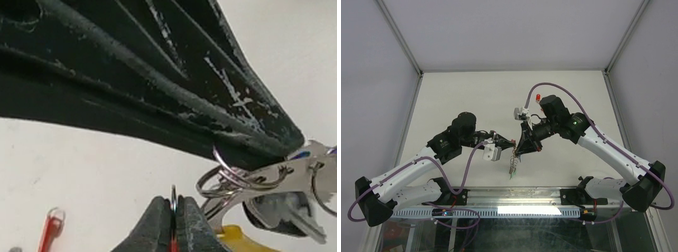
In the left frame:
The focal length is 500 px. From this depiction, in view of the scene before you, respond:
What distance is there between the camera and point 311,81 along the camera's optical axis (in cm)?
42.5

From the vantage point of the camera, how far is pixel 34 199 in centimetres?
58.3

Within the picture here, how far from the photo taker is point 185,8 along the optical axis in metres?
0.149

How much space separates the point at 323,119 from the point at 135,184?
0.646 feet

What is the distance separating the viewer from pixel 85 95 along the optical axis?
12.5 centimetres

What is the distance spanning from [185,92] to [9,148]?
572 mm

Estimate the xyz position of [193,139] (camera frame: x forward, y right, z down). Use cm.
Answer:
(13.1, 0.7, 0.4)

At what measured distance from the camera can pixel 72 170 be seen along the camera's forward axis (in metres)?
0.562

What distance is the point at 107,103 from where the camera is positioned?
127 millimetres

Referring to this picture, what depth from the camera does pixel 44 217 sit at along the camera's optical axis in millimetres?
561

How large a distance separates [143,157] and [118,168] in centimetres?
3.4

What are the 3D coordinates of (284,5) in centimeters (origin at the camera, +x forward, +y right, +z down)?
(47.1, 11.0, -11.4)

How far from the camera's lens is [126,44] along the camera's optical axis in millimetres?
128

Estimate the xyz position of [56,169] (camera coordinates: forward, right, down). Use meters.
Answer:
(0.581, -0.131, 0.051)

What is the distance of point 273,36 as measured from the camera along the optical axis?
465mm

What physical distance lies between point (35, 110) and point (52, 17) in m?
0.029
